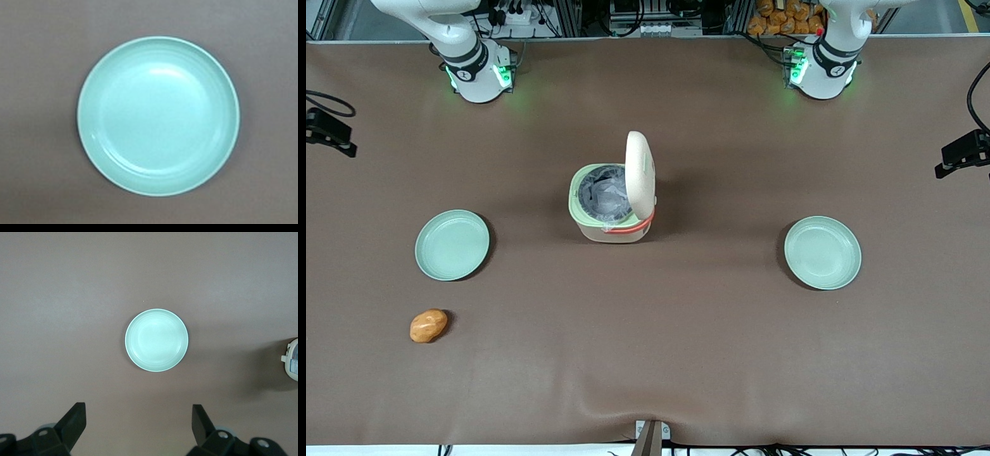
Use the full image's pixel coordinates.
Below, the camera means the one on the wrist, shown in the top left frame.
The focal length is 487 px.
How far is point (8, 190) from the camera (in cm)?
63.6
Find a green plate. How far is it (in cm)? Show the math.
Pixel: (159, 117)
Edges: (77, 116), (240, 116)
Span in pixels = 240 - 77 = 163 px
Real span ≈ 20.3 cm
Depth = focal length · real span / span in pixels = 487 · 20.3 / 163 = 60.7 cm
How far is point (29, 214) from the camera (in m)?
0.643
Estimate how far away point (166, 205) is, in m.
0.644
